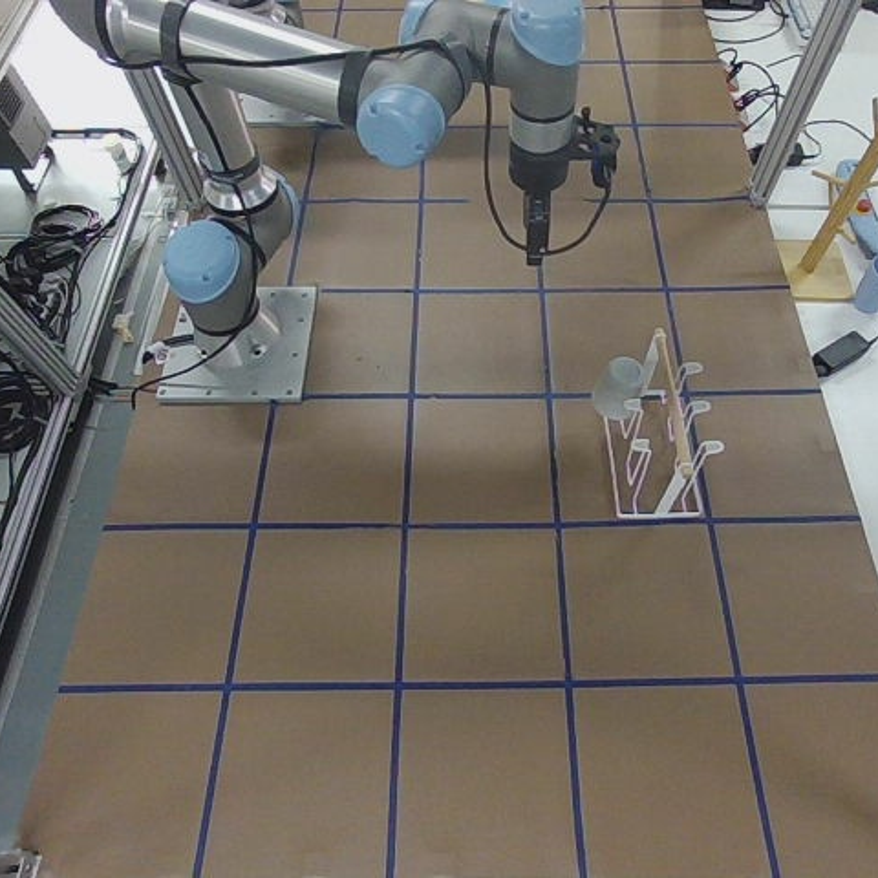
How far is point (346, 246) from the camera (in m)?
1.349
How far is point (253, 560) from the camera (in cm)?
103.5
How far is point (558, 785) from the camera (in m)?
0.881
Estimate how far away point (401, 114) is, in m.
0.630
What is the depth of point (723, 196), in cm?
141.2
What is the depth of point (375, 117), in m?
0.639
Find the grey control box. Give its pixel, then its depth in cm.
(11, 130), 218.6 cm
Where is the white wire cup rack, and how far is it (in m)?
(655, 458), 1.113 m
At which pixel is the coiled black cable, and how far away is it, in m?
(8, 414), 1.981 m
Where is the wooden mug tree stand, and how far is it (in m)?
(820, 267), 1.400 m
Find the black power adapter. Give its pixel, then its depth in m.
(853, 344), 1.296 m
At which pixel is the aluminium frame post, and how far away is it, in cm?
(811, 85), 117.3 cm
